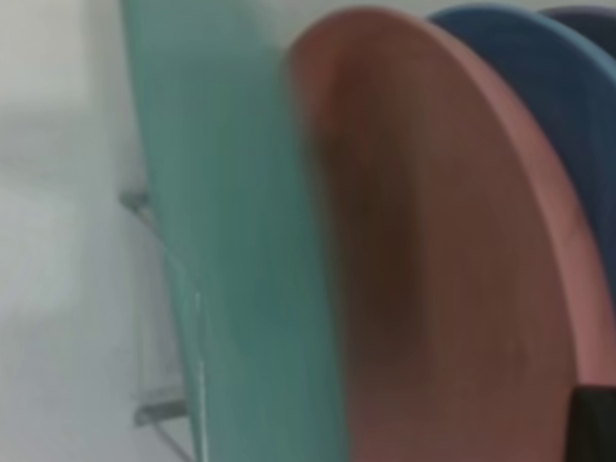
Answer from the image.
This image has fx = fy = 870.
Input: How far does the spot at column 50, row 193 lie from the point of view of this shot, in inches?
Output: It's about 13.1 in away.
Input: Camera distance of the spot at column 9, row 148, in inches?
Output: Depth: 12.8 in.
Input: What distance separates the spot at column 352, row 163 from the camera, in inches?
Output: Close to 12.0 in.
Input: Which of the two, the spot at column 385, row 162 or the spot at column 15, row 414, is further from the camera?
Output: The spot at column 15, row 414, by depth.
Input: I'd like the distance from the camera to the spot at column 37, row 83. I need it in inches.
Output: It's about 12.9 in away.
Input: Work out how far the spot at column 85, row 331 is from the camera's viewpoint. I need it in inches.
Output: Somewhere near 13.5 in.
